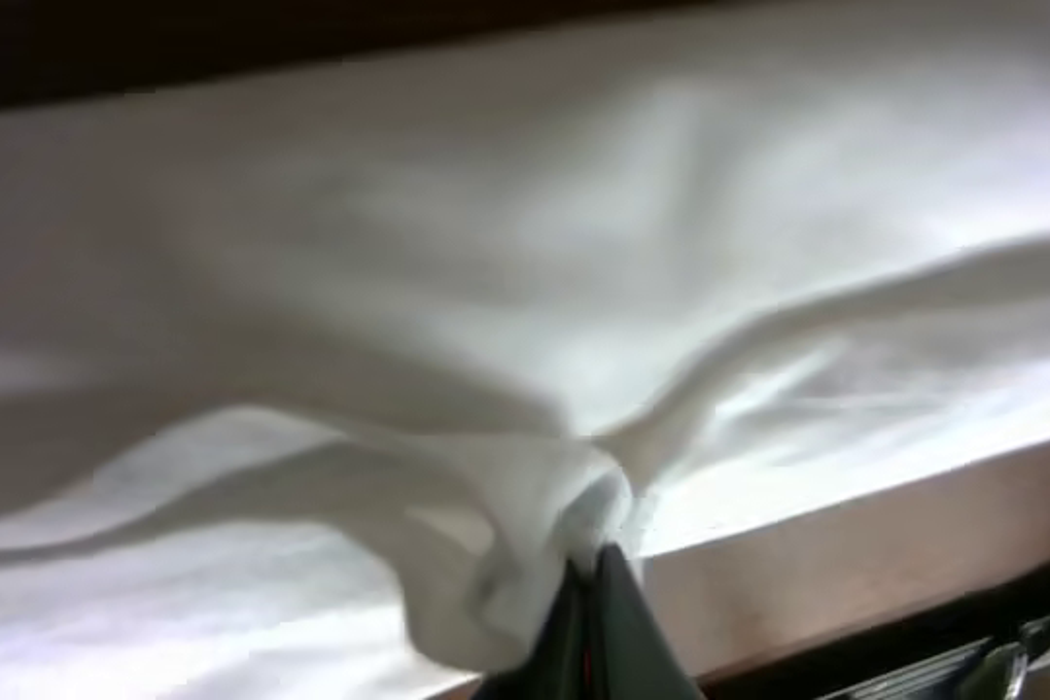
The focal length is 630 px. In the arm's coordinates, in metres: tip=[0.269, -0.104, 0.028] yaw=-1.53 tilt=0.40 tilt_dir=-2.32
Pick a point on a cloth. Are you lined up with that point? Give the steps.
Cloth: at (446, 314)
Spot straight below the gripper: (527, 378)
Error right in the picture: about -0.013 m
Error up in the picture: about 0.017 m
Picture right, in the arm's axes = (cos(yaw), sin(yaw)) = (cos(-1.53), sin(-1.53)) = (0.041, -0.999)
Picture up, in the arm's axes = (-sin(yaw), cos(yaw)) = (0.999, 0.041)
Move = error right * picture right + error up * picture up = -0.013 * (0.041, -0.999) + 0.017 * (0.999, 0.041) = (0.016, 0.014) m
Target = tip + move = (0.269, -0.104) + (0.016, 0.014) = (0.285, -0.090) m
Distance to move = sqrt(0.016^2 + 0.014^2) = 0.021 m
Lined up (within 0.02 m)? 0.021 >= 0.02, so no
